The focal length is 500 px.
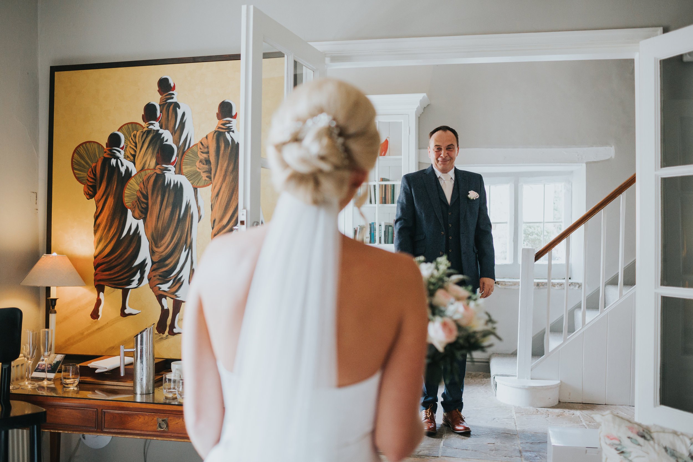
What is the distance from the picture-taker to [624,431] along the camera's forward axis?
1.58 m

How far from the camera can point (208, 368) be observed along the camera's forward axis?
98 centimetres

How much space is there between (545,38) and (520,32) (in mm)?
138

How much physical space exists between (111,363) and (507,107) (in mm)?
4176

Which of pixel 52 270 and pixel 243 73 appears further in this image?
pixel 52 270

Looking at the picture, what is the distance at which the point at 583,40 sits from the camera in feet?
8.77

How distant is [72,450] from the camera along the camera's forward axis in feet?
9.93

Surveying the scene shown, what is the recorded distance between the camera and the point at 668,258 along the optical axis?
2.49 m

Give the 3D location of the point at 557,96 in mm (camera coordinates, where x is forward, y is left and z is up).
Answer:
(4906, -2086, 1324)

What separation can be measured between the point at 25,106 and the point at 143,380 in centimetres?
188

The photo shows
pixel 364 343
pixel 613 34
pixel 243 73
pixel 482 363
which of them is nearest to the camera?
pixel 364 343

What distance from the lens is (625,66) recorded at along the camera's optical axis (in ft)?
15.8

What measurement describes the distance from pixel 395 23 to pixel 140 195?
1.83 metres

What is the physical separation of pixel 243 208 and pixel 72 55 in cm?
187

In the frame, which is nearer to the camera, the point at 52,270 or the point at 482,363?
the point at 52,270

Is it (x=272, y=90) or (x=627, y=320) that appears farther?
(x=627, y=320)

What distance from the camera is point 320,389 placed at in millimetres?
878

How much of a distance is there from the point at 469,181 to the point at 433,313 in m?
1.91

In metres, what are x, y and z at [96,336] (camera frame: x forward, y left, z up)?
(3.07, 1.54, -0.65)

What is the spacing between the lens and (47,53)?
10.2 feet

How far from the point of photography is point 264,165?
2334 mm

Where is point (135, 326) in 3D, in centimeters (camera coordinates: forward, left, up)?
(305, 130, -59)

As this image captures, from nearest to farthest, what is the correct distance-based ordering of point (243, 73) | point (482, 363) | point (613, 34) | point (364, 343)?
point (364, 343) → point (243, 73) → point (613, 34) → point (482, 363)
